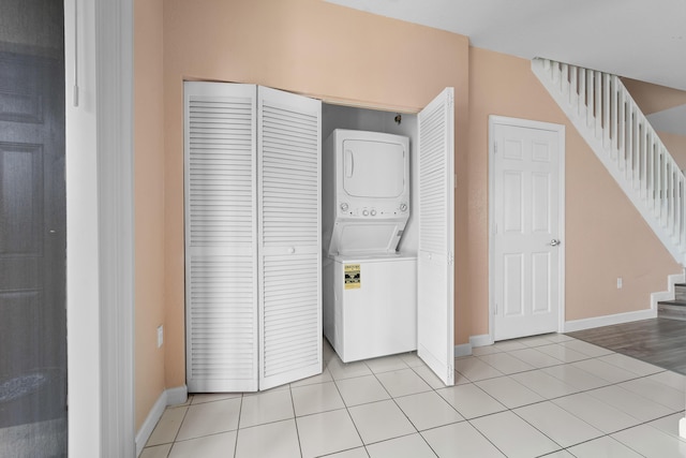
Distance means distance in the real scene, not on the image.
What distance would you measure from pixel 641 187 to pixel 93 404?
5451 mm

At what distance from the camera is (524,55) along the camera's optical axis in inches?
113

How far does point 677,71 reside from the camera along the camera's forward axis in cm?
311

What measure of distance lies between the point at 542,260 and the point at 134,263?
3.63m

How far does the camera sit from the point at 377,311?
2.44 m

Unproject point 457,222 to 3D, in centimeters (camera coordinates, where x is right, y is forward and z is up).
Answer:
(105, 256, 6)

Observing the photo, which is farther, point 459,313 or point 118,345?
point 459,313

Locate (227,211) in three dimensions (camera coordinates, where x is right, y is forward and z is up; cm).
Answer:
(-80, 195, 12)

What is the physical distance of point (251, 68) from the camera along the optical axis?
202cm

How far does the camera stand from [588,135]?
10.5 feet

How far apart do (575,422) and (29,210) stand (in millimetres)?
2911

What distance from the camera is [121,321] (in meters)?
1.31

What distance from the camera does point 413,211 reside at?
8.82 ft

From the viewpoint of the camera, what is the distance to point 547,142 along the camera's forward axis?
120 inches

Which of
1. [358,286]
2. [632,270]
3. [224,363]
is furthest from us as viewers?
[632,270]

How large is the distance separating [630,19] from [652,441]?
122 inches

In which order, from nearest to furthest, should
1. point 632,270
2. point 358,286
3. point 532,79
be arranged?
1. point 358,286
2. point 532,79
3. point 632,270

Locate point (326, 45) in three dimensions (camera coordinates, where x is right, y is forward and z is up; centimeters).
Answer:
(-13, 218, 143)

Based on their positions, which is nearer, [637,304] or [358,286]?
[358,286]

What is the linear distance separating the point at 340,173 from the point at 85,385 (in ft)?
6.58

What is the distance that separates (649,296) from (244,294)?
4.94m

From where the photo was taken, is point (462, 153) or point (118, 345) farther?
point (462, 153)

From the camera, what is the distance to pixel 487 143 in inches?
109
